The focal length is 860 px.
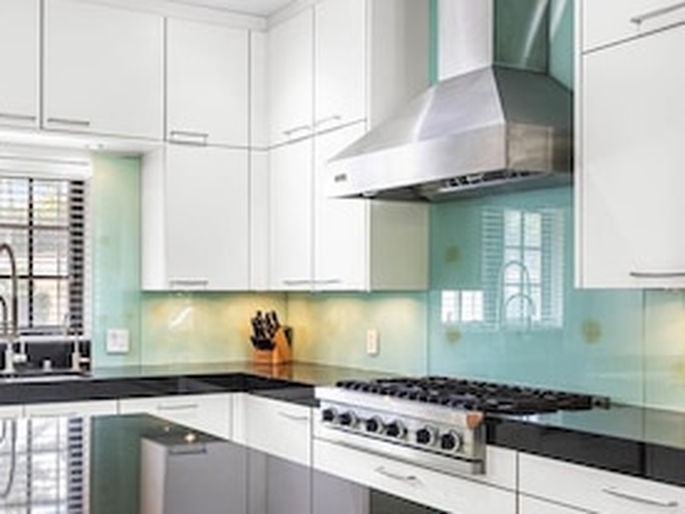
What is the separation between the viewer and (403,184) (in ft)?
10.8

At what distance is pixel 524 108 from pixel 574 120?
171 millimetres

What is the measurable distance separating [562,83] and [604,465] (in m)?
1.57

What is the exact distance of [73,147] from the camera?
13.7 feet

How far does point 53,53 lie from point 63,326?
1.34m

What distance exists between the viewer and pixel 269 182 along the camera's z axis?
4439 mm

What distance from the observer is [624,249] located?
107 inches

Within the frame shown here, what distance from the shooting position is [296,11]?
4284 mm

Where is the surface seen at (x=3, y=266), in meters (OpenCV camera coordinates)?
(-1.66, 0.05, 4.03)

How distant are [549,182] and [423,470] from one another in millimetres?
1158

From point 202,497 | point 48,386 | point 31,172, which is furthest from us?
point 31,172

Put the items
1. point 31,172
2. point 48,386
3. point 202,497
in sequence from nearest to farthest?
point 202,497
point 48,386
point 31,172

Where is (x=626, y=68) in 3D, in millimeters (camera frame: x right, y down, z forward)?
(833, -560, 2726)

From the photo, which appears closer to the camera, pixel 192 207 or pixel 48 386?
pixel 48 386

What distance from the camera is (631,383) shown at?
10.0 feet

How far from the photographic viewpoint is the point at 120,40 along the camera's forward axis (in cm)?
402

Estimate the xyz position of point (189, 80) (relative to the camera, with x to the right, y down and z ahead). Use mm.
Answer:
(-766, -874, 4236)

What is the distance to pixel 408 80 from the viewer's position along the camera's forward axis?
3.91 meters

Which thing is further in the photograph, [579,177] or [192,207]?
[192,207]

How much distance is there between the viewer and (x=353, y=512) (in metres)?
1.32

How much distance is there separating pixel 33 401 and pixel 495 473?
189cm

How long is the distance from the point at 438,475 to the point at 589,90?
1.32m

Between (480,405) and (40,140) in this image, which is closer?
(480,405)
